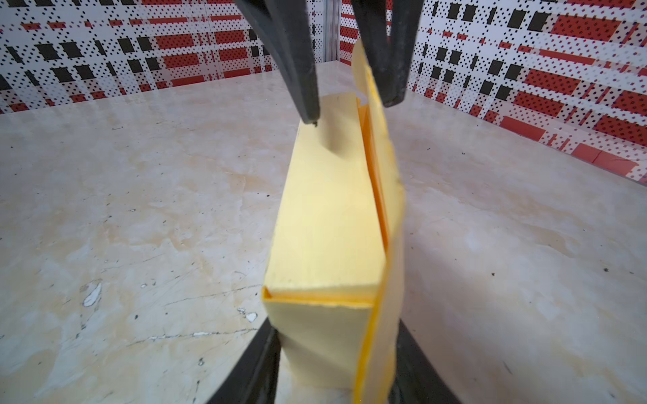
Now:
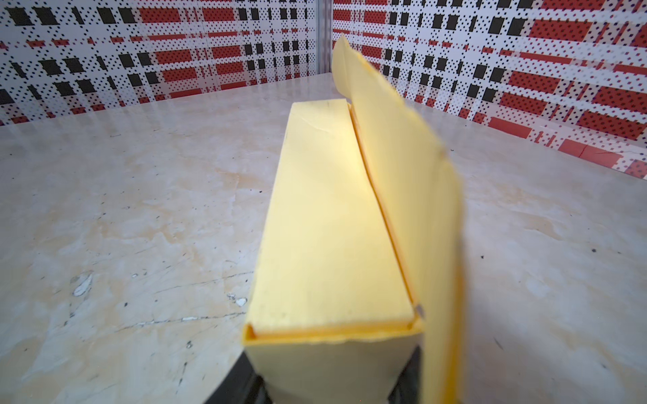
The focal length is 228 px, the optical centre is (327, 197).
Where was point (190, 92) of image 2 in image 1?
[192, 79]
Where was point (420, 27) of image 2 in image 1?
[434, 17]
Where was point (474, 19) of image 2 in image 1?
[493, 11]
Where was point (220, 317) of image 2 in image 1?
[231, 333]
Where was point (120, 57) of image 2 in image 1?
[120, 41]
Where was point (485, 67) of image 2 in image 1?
[501, 63]
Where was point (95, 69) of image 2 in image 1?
[94, 54]
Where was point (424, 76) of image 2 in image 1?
[435, 69]
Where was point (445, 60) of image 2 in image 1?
[459, 53]
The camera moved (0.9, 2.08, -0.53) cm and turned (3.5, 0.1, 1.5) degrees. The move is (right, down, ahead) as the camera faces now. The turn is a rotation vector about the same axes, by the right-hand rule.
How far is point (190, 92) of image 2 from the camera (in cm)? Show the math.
In image 1: (192, 79)
Lens distortion: small, but non-square pixels can throw off triangulation
Estimated depth ≈ 54.8 cm
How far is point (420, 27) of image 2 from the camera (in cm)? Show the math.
In image 1: (434, 17)
Lens distortion: small, but non-square pixels can throw off triangulation
Estimated depth ≈ 48.7 cm
